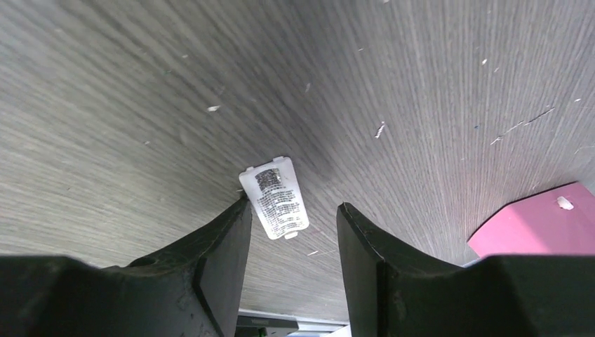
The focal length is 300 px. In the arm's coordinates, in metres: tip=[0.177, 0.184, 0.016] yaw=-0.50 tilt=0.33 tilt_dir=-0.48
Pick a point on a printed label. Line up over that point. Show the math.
Printed label: pixel (275, 196)
Spot straight below the gripper: (289, 195)
Offset right in the image ~ -0.008 m
Offset up in the image ~ 0.002 m
Image right, in the arm's axes = (cos(yaw), sin(yaw)) = (cos(-0.50), sin(-0.50)) = (0.878, -0.479)
Image up, in the arm's axes = (-sin(yaw), cos(yaw)) = (0.479, 0.878)
Move = offset right * image right + offset up * image up = -0.008 * (0.878, -0.479) + 0.002 * (0.479, 0.878) = (-0.006, 0.006) m
Target = tip + move = (0.177, 0.184) + (-0.006, 0.006) = (0.171, 0.190) m
Length of the move = sqrt((-0.006)**2 + 0.006**2) = 0.008 m
Already lined up (within 0.02 m)? 0.008 < 0.02, so yes
